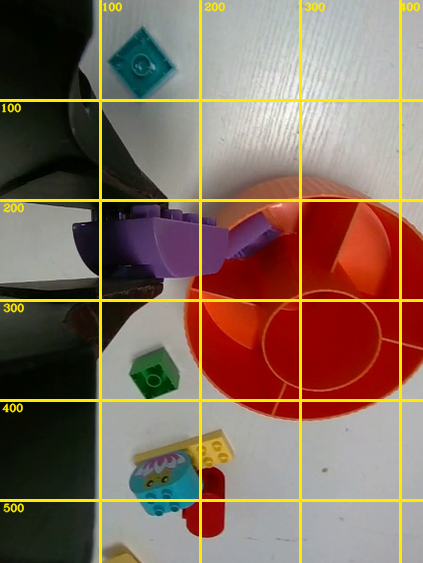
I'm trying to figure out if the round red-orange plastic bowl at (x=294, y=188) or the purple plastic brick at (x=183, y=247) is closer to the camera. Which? the purple plastic brick
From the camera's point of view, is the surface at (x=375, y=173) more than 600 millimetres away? nope
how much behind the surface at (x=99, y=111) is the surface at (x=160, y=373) 261 millimetres
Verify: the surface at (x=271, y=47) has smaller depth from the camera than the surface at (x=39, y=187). nope
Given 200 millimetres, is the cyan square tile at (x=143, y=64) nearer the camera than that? nope
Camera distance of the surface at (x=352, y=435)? 389 millimetres
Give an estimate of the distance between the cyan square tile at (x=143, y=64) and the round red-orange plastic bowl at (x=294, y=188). 131 millimetres
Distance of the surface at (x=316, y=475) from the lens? 412 millimetres
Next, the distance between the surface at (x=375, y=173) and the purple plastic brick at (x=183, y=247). 209 millimetres
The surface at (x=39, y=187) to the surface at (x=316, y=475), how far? 414 millimetres
